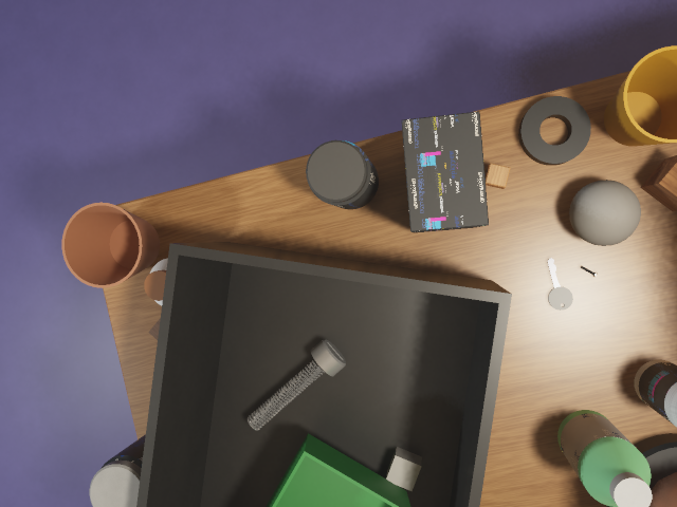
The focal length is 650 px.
In this photo, of the bolt at 299,382 and the box at 445,172, the more distant one is the bolt.
From the lens, the surface at 42,131 is about 4.9 ft away.
Measured in 3D, the distance from the bolt at 299,382 to the surface at 94,296 is 3.0 ft.
The depth of the surface at 455,485 is 2.2 ft.
